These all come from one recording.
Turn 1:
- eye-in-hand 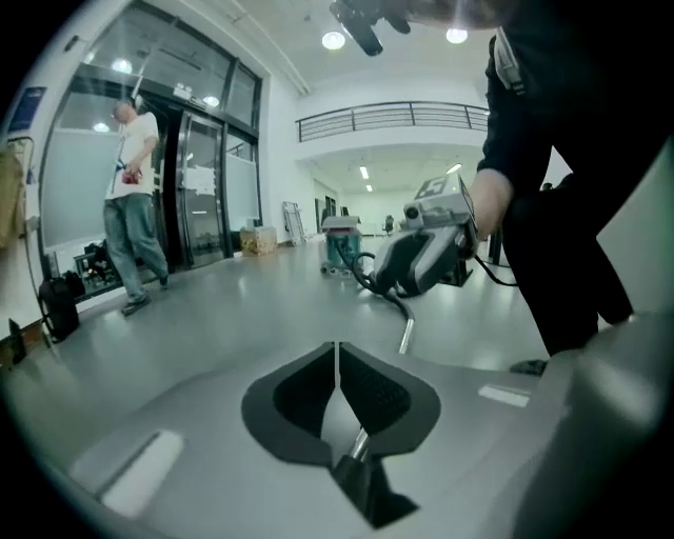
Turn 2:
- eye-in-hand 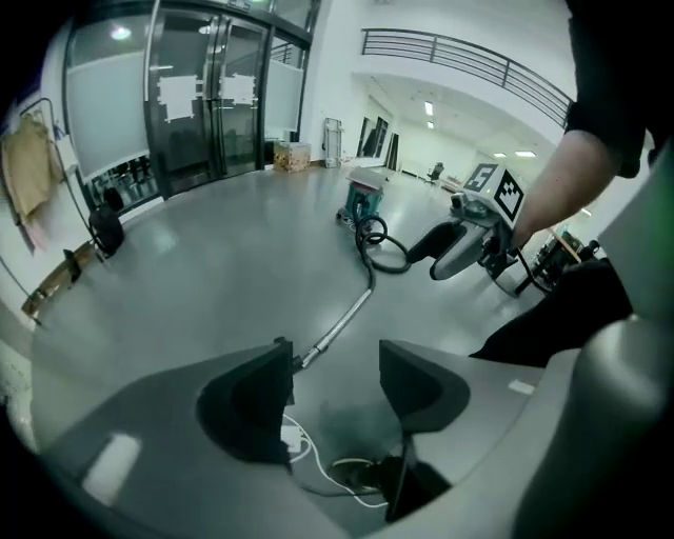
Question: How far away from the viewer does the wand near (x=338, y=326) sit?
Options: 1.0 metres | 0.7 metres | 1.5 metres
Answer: 0.7 metres

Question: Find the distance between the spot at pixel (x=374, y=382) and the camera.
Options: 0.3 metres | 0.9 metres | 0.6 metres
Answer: 0.6 metres

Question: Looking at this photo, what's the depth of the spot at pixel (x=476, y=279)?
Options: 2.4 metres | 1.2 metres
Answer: 1.2 metres

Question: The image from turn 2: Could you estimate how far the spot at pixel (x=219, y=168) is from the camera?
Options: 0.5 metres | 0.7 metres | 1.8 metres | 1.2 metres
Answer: 1.8 metres

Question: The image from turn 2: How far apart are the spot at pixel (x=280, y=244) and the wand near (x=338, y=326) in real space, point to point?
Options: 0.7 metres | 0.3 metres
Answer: 0.7 metres

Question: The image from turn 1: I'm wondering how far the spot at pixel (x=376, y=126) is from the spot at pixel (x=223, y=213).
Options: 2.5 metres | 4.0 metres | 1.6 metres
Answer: 4.0 metres

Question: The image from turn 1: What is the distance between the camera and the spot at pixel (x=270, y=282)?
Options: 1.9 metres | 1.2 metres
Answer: 1.2 metres

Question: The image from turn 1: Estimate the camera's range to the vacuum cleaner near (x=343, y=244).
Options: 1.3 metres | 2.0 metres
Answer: 1.3 metres

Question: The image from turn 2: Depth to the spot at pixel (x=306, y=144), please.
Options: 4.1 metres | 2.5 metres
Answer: 2.5 metres

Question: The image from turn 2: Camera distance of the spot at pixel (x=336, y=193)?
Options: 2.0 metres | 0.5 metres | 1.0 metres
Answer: 2.0 metres

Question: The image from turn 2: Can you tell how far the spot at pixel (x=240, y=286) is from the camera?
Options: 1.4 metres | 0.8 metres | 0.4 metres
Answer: 0.8 metres

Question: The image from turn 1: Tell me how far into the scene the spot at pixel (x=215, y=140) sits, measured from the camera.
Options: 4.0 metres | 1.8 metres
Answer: 1.8 metres

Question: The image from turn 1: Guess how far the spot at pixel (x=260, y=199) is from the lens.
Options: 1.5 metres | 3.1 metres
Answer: 3.1 metres

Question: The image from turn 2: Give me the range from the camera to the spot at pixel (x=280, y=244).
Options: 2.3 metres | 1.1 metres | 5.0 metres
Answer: 1.1 metres

